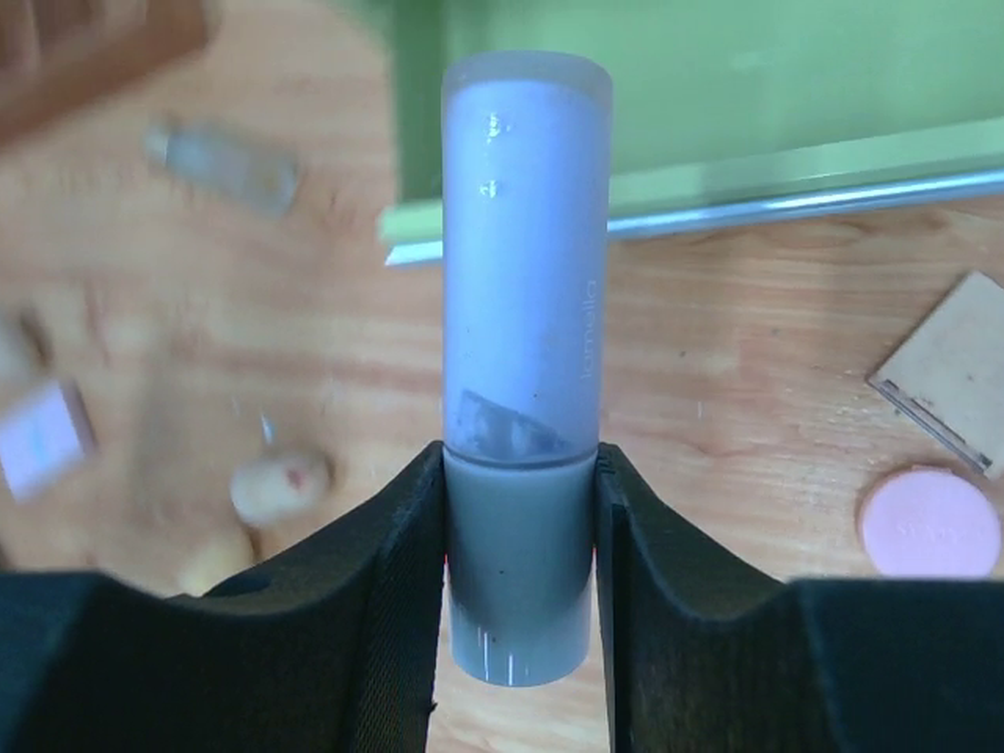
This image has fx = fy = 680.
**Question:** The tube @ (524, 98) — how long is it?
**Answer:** 11.5 centimetres

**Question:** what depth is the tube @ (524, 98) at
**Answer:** 11.1 centimetres

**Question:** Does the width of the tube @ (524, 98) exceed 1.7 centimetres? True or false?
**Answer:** True

